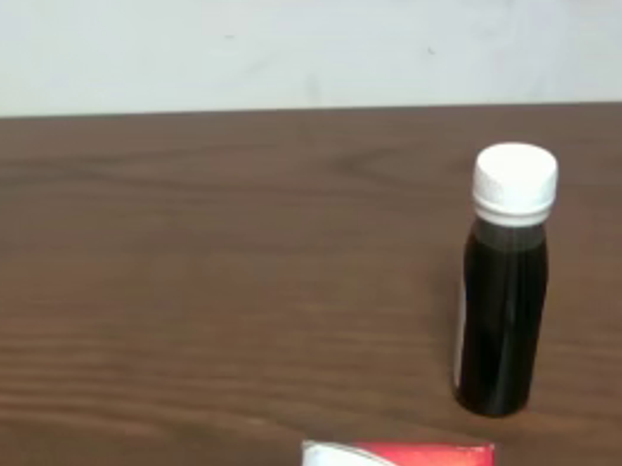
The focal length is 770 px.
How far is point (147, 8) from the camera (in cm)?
56.2
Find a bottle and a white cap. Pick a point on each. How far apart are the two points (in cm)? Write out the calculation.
Bottle: at (504, 270), depth ~ 29.2 cm
White cap: at (516, 166), depth ~ 27.4 cm
Gap across the image ~ 3.7 cm
Depth gap = 29.2 - 27.4 = 1.8 cm
Distance = sqrt(gap across the image**2 + depth gap**2) = sqrt(3.7**2 + 1.8**2) = 4.1 cm
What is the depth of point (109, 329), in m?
0.395
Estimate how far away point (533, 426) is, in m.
0.325
